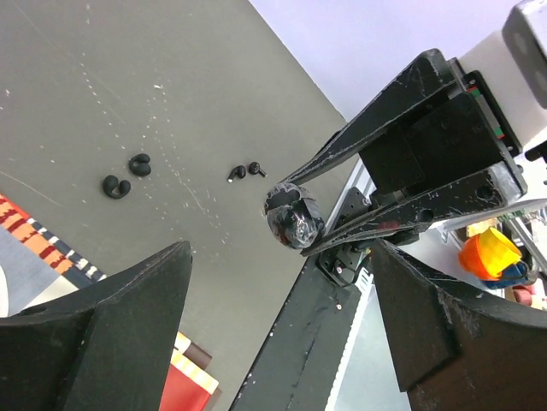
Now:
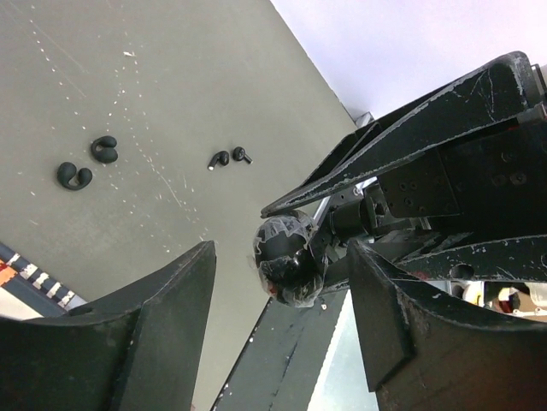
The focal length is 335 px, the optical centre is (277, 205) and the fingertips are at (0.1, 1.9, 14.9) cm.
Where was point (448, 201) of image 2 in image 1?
[416, 170]
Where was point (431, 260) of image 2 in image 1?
[400, 210]
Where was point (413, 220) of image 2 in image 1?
[396, 193]
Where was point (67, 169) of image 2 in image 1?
[110, 180]
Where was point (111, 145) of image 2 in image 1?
[145, 161]
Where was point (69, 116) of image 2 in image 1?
[111, 139]
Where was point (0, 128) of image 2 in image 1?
[59, 149]
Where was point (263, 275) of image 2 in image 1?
[271, 221]
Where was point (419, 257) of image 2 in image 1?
[391, 209]
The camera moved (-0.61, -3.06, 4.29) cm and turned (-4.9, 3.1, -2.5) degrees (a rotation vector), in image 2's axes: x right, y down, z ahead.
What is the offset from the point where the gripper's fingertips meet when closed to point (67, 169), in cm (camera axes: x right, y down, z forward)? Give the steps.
Same point in image 1: (110, 180)
Lens distortion: small
With the camera's turn undone = (110, 180) rotated by (4.9, -3.1, 2.5) degrees = (87, 142)
Shift in y = 142 − 169 = -27 px
Pixels from centre = 142 − 205 = -63 px
Depth = (focal length × move down − pixels from centre × move ahead) ÷ shift = (335 × (-3.06) − (-63) × 4.29) ÷ (-27) = (-1025.1 − (-270.27)) ÷ (-27) = -754.83 ÷ (-27) = 28.0 cm
Right of the camera ≈ -17.8 cm
Down from the camera ≈ -3.1 cm
From the fingertips = (right, down, depth) − fingertips = (-17.8, -3.1, 28.0) − (0.1, 1.9, 14.9) = (-17.9, -5.0, 13.1) cm
If I closed now, would that point be between the fingertips? no
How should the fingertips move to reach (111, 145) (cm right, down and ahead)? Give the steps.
Same point in image 1: (145, 161)
Lens distortion: small
With the camera's turn undone = (145, 161) rotated by (4.9, -3.1, 2.5) degrees = (124, 124)
Shift in y = 124 − 145 = -21 px
Pixels from centre = 124 − 205 = -81 px
Depth = (focal length × move down − pixels from centre × move ahead) ÷ shift = (335 × (-3.06) − (-81) × 4.29) ÷ (-21) = (-1025.1 − (-347.49)) ÷ (-21) = -677.61 ÷ (-21) = 32.3 cm
Right of the camera ≈ -16.2 cm
Down from the camera ≈ -5.9 cm
From the fingertips = (right, down, depth) − fingertips = (-16.2, -5.9, 32.3) − (0.1, 1.9, 14.9) = (-16.3, -7.8, 17.4) cm
If I closed now, would that point be between the fingertips? no
